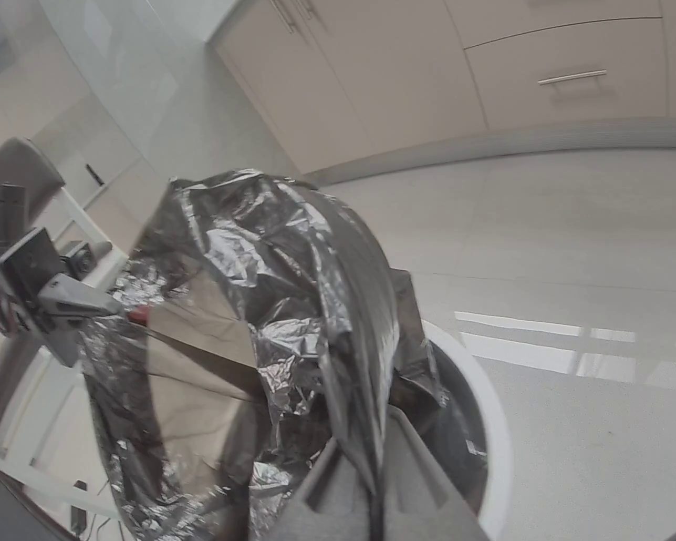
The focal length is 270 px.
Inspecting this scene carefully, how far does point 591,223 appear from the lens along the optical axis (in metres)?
0.38

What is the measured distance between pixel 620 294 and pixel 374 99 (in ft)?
2.50

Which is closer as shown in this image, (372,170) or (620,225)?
(620,225)

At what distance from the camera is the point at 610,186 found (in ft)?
1.31

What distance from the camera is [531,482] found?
216 millimetres

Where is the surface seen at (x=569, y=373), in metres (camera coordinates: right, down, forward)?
(0.299, 0.138, 0.268)

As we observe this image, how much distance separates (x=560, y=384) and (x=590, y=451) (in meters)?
0.10

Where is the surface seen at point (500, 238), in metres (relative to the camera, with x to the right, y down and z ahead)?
(0.328, -0.065, 0.491)

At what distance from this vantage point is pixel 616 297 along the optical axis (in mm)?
281

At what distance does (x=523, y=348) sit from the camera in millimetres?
330

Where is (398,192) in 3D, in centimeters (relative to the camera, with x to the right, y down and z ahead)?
(19.3, -25.1, 83.9)

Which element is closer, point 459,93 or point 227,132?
point 459,93

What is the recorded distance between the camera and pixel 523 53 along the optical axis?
1.345 feet

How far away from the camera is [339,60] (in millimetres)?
662

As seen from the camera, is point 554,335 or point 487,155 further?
point 487,155

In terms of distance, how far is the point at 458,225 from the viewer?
58.6 cm

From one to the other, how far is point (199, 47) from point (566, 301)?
1.29 m

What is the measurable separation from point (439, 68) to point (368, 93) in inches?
8.93

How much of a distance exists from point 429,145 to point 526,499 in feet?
2.82

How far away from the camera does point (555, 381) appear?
274 mm

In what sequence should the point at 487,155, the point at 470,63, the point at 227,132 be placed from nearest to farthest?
the point at 470,63 → the point at 487,155 → the point at 227,132

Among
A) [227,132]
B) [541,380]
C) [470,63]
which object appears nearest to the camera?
[541,380]

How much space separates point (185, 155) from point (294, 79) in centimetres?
43.9
